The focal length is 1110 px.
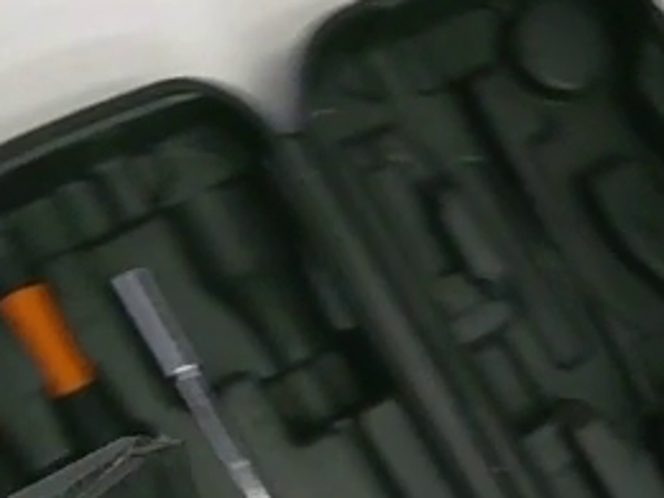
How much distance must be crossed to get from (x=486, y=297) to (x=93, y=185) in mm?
129

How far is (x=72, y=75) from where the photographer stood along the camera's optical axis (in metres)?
0.381

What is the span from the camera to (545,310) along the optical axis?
379 mm

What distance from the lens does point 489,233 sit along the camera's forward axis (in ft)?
1.244

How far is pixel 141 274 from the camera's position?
343 mm

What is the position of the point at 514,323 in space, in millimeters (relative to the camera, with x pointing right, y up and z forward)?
(61, -26, 375)

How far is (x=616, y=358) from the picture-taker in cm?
37.7

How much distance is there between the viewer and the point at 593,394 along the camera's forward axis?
0.370 metres

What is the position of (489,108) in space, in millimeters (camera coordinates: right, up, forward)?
(54, 48, 391)

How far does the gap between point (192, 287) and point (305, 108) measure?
0.066 m

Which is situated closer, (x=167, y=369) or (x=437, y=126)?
(x=167, y=369)

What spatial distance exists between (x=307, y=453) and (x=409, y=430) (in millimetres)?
33

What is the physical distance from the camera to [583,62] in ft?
1.327

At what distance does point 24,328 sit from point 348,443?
0.099 metres

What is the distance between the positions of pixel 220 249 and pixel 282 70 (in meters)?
0.074

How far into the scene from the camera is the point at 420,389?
349mm

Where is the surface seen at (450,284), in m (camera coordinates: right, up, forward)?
(0.038, -0.013, 0.369)

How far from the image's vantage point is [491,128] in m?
0.389

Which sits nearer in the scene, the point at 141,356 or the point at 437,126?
the point at 141,356

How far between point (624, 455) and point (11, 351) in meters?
0.192
